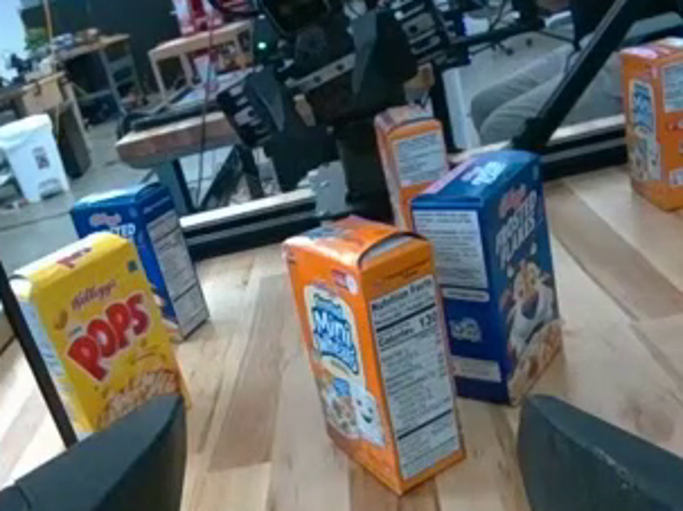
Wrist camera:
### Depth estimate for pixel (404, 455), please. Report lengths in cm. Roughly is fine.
The camera is 35 centimeters from pixel (404, 455).

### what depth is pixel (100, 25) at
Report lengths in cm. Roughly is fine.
Roughly 446 centimeters.

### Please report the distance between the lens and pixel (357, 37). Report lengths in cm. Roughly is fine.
Close to 54 centimeters.

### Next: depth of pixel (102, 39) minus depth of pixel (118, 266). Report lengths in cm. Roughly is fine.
The gap is 404 centimeters.

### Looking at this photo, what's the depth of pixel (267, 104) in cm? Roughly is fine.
57 centimeters or so.

